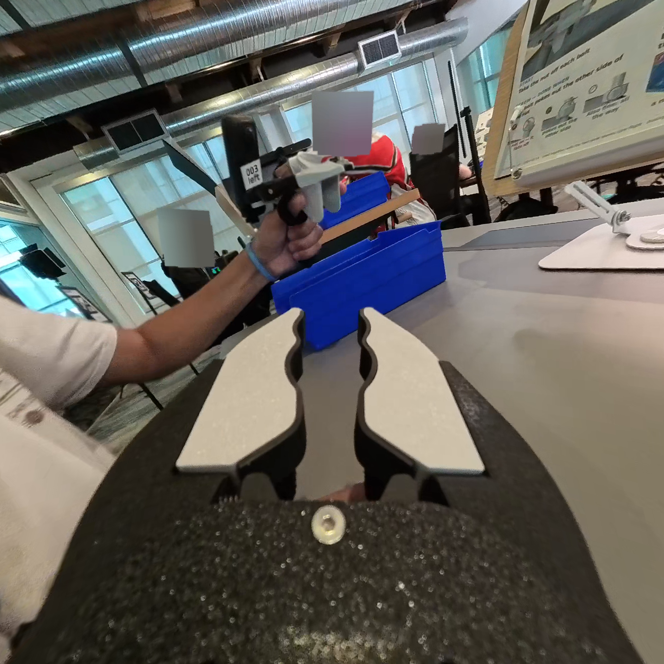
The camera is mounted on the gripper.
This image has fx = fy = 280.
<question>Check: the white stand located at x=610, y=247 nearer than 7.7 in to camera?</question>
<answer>No</answer>
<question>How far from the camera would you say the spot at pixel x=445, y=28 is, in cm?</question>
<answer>445.6 cm</answer>
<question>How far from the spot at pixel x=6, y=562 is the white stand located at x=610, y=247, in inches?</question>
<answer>25.8 in</answer>
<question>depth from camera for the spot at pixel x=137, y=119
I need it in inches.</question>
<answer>135.1 in</answer>
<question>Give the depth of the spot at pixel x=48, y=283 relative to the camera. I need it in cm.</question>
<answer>382.7 cm</answer>
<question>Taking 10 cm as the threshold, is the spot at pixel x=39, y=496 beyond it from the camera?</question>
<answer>Yes</answer>
